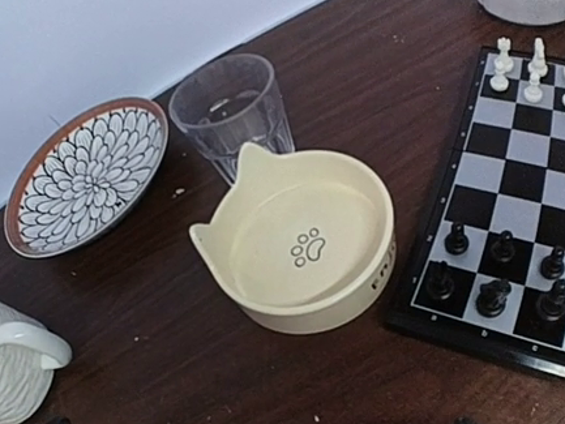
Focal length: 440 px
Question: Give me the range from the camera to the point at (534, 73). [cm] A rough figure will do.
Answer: 30 cm.

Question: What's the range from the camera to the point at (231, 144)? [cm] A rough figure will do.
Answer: 31 cm.

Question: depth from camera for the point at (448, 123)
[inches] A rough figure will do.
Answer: 14 in.

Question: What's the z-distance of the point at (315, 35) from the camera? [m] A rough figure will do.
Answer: 0.49 m.

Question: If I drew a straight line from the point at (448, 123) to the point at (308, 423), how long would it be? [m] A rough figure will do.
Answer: 0.26 m.

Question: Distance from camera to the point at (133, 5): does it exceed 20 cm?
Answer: Yes.

